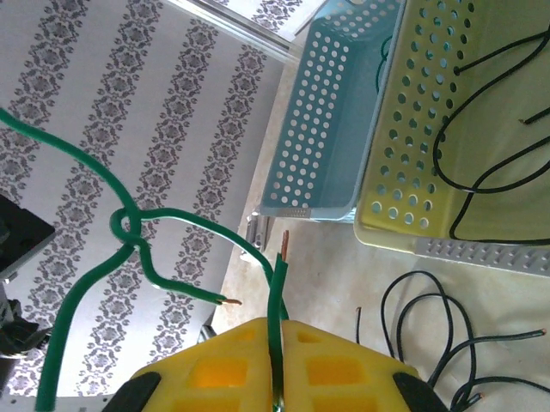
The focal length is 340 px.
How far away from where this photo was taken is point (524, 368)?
0.653ft

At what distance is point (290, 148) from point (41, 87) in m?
0.57

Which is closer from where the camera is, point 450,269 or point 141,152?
point 450,269

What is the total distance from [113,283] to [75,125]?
0.35m

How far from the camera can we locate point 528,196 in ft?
0.73

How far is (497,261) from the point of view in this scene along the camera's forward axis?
148 mm

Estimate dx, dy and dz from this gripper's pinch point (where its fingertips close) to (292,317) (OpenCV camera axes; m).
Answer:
(0.023, 0.109, 0.361)

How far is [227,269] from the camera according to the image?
83.2 centimetres

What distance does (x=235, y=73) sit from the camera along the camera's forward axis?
2.746ft

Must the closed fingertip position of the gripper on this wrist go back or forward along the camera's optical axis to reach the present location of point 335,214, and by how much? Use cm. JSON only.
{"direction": "forward", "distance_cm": 17.9}

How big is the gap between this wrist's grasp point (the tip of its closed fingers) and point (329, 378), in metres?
0.02

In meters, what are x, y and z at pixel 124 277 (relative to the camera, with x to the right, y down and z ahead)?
(-0.334, 0.151, 0.745)

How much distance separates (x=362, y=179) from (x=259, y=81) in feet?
2.25

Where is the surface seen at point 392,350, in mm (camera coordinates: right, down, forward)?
(100, 121, 287)

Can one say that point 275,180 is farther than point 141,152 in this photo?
No

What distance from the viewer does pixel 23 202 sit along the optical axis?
0.67 m

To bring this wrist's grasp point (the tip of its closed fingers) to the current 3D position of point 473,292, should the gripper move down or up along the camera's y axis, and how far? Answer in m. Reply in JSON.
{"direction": "down", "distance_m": 0.024}

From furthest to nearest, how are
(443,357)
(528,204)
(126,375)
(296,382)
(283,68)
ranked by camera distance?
(283,68), (126,375), (443,357), (528,204), (296,382)

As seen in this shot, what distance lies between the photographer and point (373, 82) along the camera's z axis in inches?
17.03

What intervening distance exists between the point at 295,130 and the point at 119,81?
1.627 feet

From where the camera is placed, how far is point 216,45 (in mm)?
819

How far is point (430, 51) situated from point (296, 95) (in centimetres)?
21.1

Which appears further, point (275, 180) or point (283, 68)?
point (283, 68)

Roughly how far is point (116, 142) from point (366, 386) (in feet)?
2.59

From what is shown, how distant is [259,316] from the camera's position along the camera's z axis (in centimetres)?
54.7

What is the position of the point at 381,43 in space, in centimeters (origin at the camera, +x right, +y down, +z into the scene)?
(14.0, -21.9, 44.1)

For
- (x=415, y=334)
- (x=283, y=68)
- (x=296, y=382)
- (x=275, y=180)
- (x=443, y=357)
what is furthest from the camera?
(x=283, y=68)
